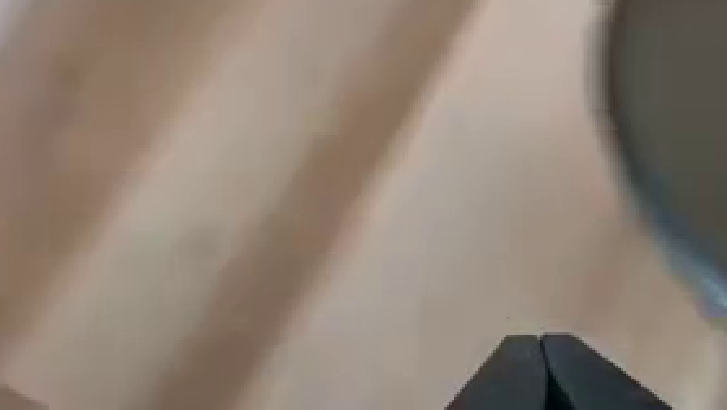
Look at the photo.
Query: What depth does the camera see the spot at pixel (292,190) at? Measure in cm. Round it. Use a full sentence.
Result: In camera coordinates, the spot at pixel (292,190) has a depth of 18 centimeters.
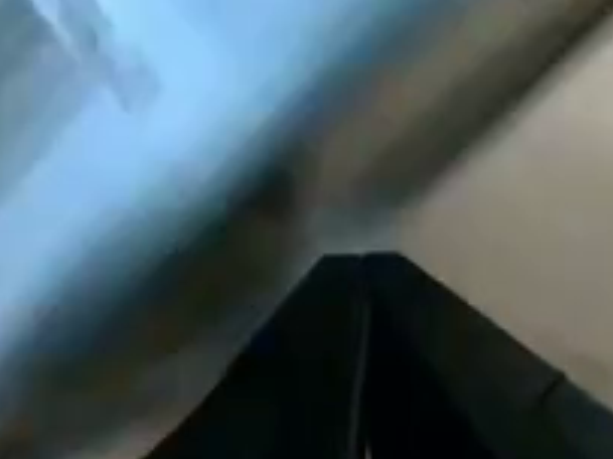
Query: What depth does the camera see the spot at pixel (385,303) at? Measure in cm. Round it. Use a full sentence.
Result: In camera coordinates, the spot at pixel (385,303) has a depth of 9 centimeters.
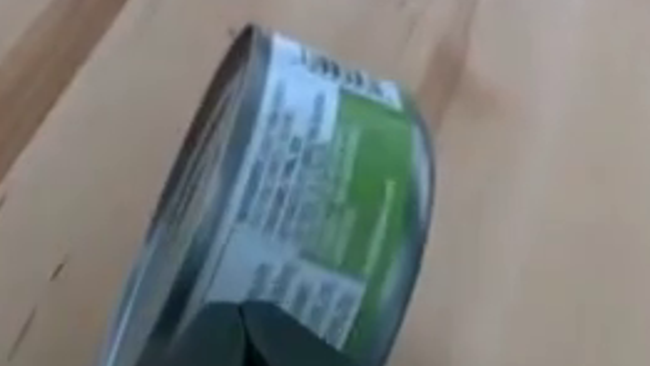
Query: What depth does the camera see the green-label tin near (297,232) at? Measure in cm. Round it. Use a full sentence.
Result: In camera coordinates, the green-label tin near (297,232) has a depth of 12 centimeters.
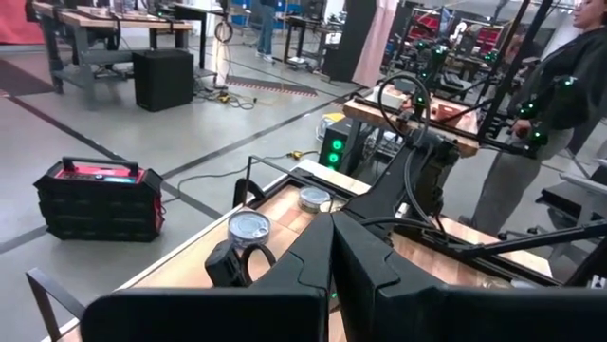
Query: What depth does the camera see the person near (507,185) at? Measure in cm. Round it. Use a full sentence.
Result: In camera coordinates, the person near (507,185) has a depth of 187 centimeters.
